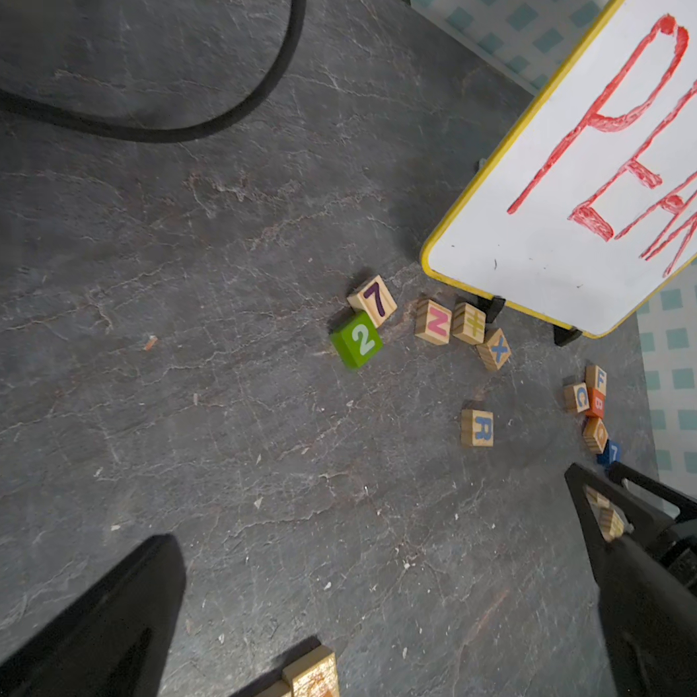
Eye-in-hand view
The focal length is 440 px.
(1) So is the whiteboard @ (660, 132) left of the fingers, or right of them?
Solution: right
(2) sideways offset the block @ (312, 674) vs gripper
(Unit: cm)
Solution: 4.4 centimeters left
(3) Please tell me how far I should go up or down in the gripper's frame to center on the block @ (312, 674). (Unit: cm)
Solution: 21.6 centimeters down
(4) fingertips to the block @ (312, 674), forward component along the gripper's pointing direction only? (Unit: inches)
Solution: 3.3 inches
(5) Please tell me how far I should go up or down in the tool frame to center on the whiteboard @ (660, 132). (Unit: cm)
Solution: 4.8 centimeters up
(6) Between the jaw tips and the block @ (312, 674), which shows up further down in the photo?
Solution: the block @ (312, 674)
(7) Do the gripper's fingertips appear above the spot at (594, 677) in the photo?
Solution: yes
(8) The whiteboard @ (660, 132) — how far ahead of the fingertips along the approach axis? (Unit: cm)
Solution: 31.5 centimeters
